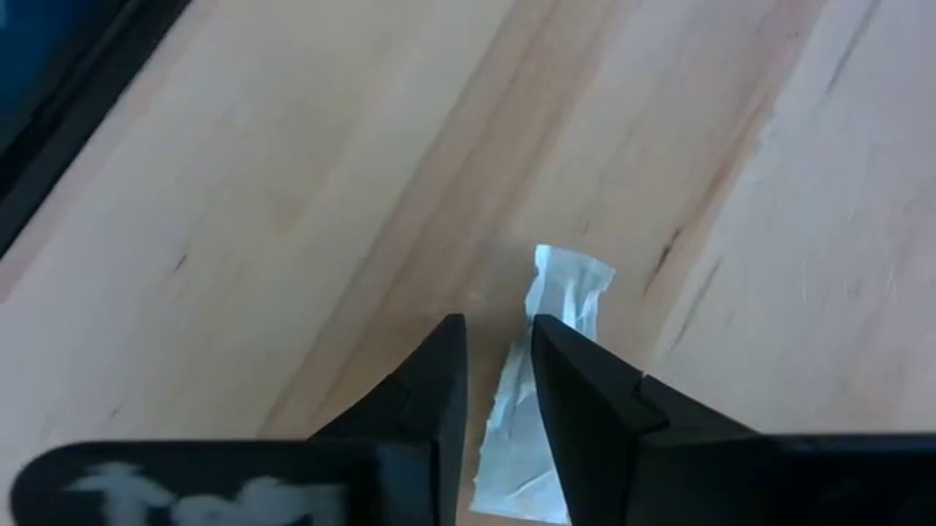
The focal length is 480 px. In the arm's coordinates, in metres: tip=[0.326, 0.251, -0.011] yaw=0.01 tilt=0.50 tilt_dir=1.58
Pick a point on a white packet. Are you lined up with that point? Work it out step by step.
White packet: pixel (516, 439)
Going straight down, the gripper lands at: (513, 342)
Error right in the image: about 0.001 m
Error up in the image: about -0.020 m
Image right, in the arm's axes = (cos(yaw), sin(yaw)) = (cos(0.01), sin(0.01)) = (1.000, 0.010)
Image up, in the arm's axes = (-sin(yaw), cos(yaw)) = (-0.010, 1.000)
Move = error right * image right + error up * image up = 0.001 * (1.000, 0.010) + (-0.020) * (-0.010, 1.000) = (0.001, -0.020) m
Goal = tip + move = (0.326, 0.251) + (0.001, -0.020) = (0.327, 0.231) m
Distance to move = sqrt(0.001^2 + (-0.020)^2) = 0.02002 m
Lined up (within 0.02 m)? 0.02002 >= 0.02, so no
